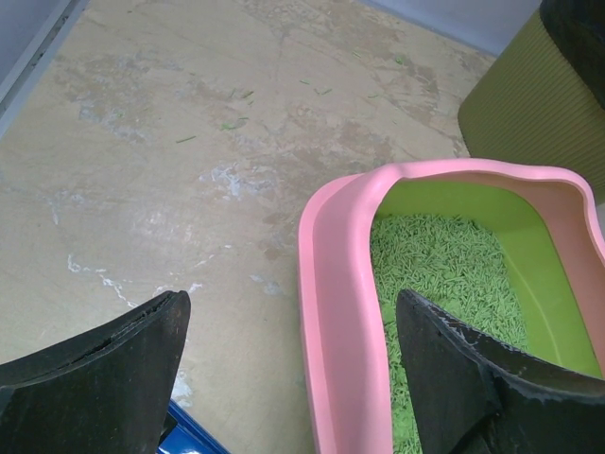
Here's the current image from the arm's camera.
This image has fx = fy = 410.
the spot at (319, 148) distance to camera (mm) = 474
direct distance the spot at (295, 282)–the spot at (41, 114) (mm) = 302
camera depth of the spot at (41, 114) (mm) = 406
the spot at (189, 265) camera depth (mm) = 388
